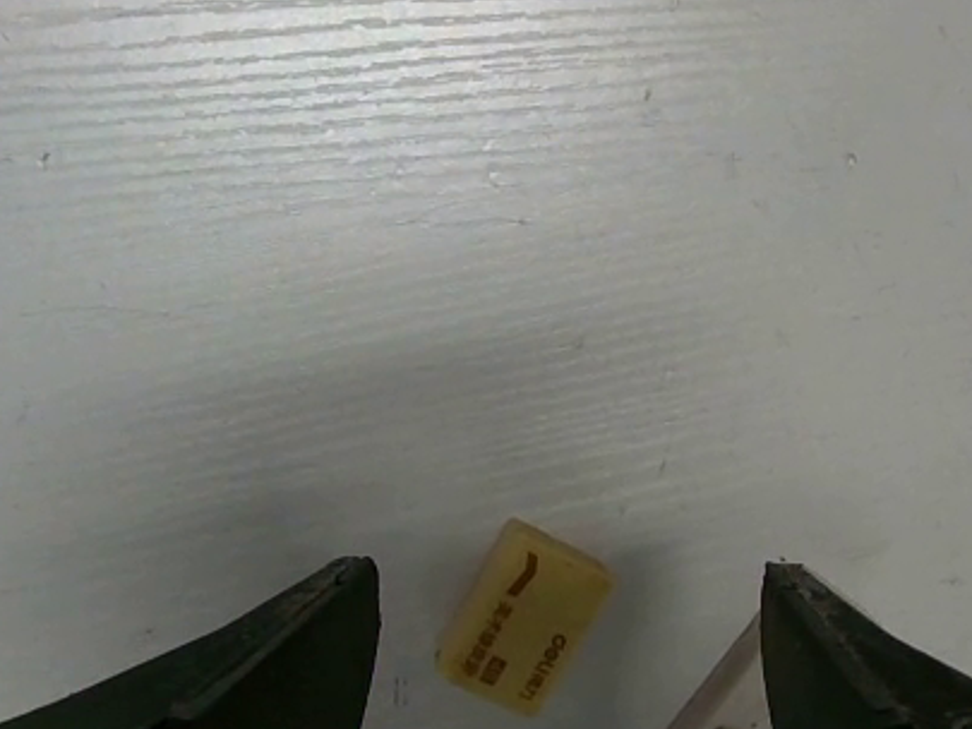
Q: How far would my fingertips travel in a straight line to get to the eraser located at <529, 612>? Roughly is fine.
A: 3 cm
